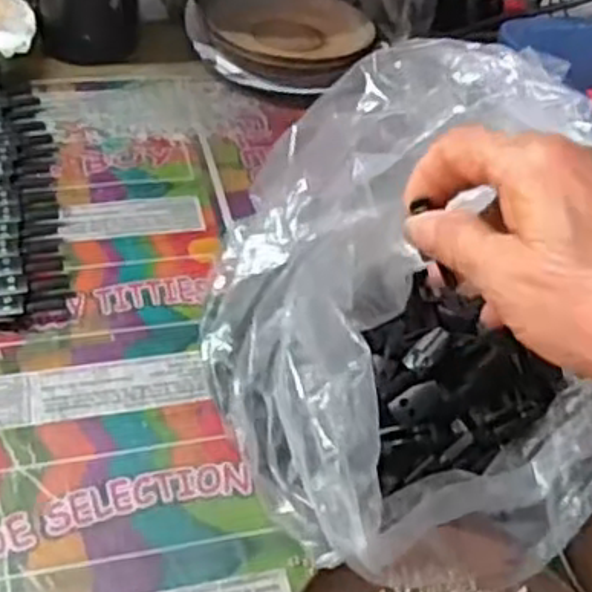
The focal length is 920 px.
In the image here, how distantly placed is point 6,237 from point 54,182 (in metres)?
0.057

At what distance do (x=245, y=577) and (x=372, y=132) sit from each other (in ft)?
0.750

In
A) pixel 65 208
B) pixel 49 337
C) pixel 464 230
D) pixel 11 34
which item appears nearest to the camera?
pixel 464 230

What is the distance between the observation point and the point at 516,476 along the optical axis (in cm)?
37.0

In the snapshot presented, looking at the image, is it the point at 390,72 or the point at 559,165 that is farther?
the point at 390,72

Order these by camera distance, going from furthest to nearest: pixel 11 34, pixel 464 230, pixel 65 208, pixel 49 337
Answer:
pixel 11 34 > pixel 65 208 > pixel 49 337 > pixel 464 230

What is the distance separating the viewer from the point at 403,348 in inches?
16.02

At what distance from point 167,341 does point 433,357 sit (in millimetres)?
124

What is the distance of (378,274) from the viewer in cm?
41.5

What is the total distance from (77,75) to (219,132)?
0.356 ft

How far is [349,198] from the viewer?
0.420 meters

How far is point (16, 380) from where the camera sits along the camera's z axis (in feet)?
1.341

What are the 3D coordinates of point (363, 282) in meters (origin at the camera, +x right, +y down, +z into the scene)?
(0.029, -0.006, 0.402)

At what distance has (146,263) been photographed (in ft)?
1.540

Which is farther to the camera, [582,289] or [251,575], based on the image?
[251,575]

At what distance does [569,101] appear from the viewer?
0.392 meters

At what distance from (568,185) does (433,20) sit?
0.392 metres

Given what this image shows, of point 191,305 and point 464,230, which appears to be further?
point 191,305

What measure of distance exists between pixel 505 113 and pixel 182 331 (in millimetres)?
179

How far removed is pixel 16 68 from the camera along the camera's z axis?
580 mm

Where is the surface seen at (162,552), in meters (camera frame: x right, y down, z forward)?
(-0.050, 0.096, 0.358)

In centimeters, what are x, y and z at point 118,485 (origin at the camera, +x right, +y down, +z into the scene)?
(-7.0, 7.5, 37.5)

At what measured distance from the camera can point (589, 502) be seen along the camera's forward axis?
340mm
